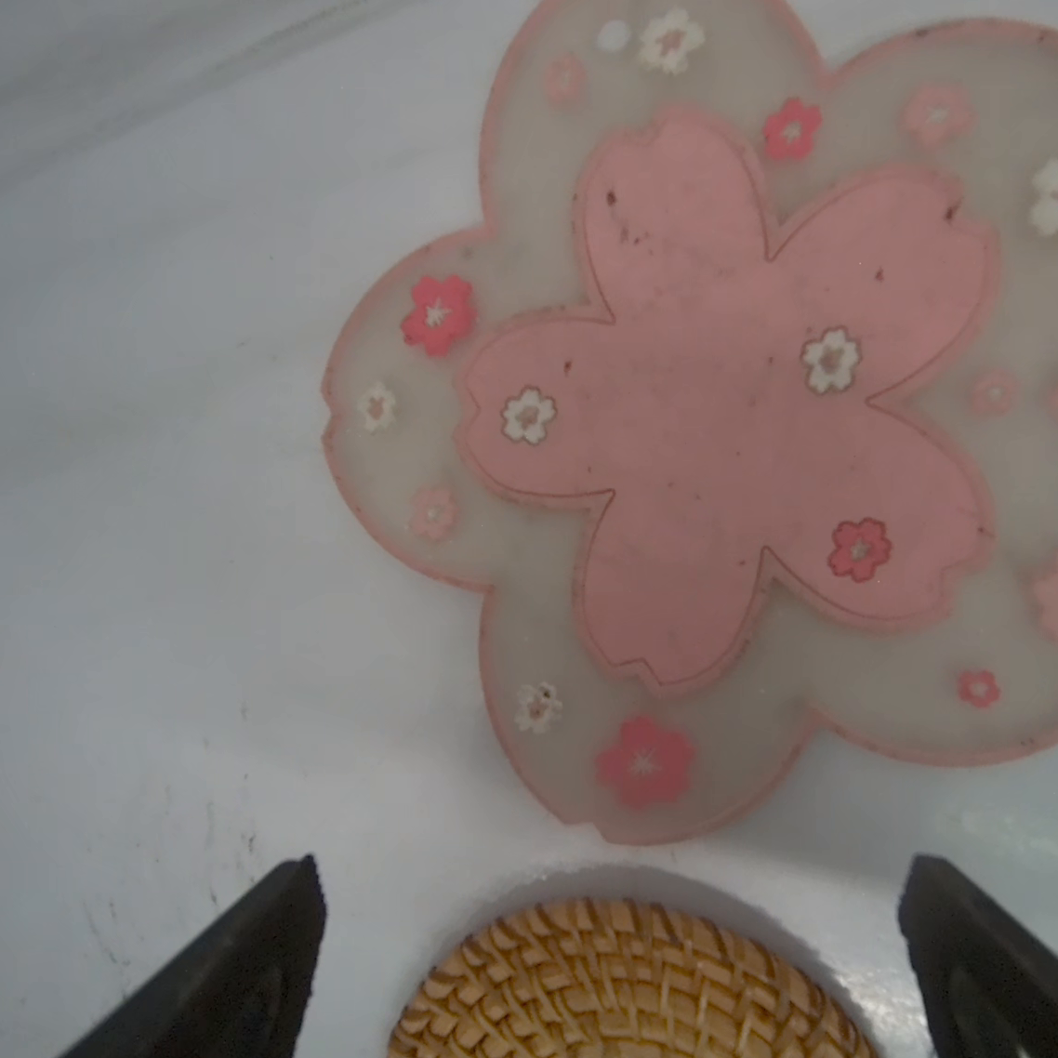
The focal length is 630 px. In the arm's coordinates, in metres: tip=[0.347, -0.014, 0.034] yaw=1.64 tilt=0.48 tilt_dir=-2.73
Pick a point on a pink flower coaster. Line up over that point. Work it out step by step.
Pink flower coaster: at (735, 405)
Spot straight below the gripper: (633, 816)
Offset right in the image: about 0.020 m
Offset up in the image: about 0.075 m
Image right, in the arm's axes = (cos(yaw), sin(yaw)) = (cos(1.64), sin(1.64)) = (-0.069, 0.998)
Image up, in the arm's axes = (-sin(yaw), cos(yaw)) = (-0.998, -0.069)
Move = offset right * image right + offset up * image up = 0.020 * (-0.069, 0.998) + 0.075 * (-0.998, -0.069) = (-0.076, 0.015) m
New position = tip + move = (0.347, -0.014) + (-0.076, 0.015) = (0.271, 0.001) m
Length of the move = sqrt((-0.076)^2 + 0.015^2) = 0.077 m
Already lined up (within 0.02 m)? 0.077 >= 0.02, so no
